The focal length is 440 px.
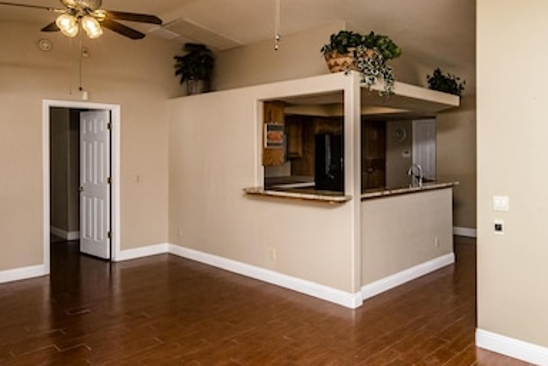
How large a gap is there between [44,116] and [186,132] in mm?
1650

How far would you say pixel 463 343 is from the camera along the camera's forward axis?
10.7 feet

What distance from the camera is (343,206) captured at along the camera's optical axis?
13.8ft

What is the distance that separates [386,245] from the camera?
15.1 ft

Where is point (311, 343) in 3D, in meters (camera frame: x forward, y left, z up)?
(3.44, -0.31, -1.24)

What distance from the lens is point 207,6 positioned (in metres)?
5.03

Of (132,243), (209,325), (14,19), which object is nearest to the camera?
(209,325)

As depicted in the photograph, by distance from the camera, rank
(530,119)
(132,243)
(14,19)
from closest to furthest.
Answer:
(530,119) → (14,19) → (132,243)

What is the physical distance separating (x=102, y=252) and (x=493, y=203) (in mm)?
5351

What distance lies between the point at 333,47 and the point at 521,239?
7.71 ft

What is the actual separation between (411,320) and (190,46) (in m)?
4.93

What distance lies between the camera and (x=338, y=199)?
4074 mm

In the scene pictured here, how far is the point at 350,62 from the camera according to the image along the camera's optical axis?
395 centimetres

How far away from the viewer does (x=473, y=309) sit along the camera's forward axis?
3.93 m

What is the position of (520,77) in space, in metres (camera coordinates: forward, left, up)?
(2.83, -1.70, 0.73)

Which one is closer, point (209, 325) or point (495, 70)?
point (495, 70)

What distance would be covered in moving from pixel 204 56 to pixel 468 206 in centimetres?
503

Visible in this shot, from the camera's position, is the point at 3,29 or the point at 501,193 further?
the point at 3,29

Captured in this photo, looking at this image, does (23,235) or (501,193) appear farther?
(23,235)

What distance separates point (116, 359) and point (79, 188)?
4.70 meters

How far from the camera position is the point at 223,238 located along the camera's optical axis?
5771 mm

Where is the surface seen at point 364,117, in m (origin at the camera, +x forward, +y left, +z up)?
(7.76, -1.65, 1.17)

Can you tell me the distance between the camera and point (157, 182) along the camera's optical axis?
6.71 metres
